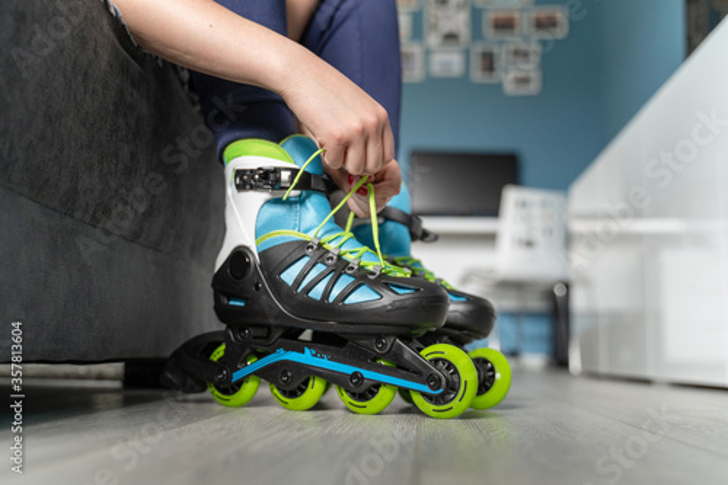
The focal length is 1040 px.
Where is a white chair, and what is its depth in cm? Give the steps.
Location: (529, 259)
Edge pixels: (527, 188), (559, 363)
Span in the image = sqrt((559 - 527)^2 + (363 - 188)^2) = 178 px
Actual span ≈ 71.3 cm
Depth = focal length * actual span / span in the image = 1040 * 71.3 / 178 = 416.6 cm
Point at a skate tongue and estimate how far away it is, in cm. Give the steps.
Location: (316, 198)
Edge pixels: (291, 137), (363, 259)
Span in the image = sqrt((363 - 291)^2 + (259 - 137)^2) = 142 px
Actual span ≈ 17.2 cm
Depth = focal length * actual span / span in the image = 1040 * 17.2 / 142 = 126.0 cm
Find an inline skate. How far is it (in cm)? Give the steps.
Location: (315, 302)
Edge pixels: (224, 153), (431, 415)
Span in the image = sqrt((431 - 224)^2 + (415 - 153)^2) = 334 px
Actual span ≈ 39.3 cm
Depth = focal length * actual span / span in the image = 1040 * 39.3 / 334 = 122.4 cm
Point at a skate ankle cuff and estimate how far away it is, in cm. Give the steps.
Location: (280, 179)
Edge pixels: (235, 178), (335, 185)
Span in the image = sqrt((335 - 235)^2 + (185 - 178)^2) = 100 px
Actual span ≈ 12.1 cm
Depth = focal length * actual span / span in the image = 1040 * 12.1 / 100 = 125.8 cm
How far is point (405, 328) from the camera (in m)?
1.170
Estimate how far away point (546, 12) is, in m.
5.232
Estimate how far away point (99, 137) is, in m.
1.234
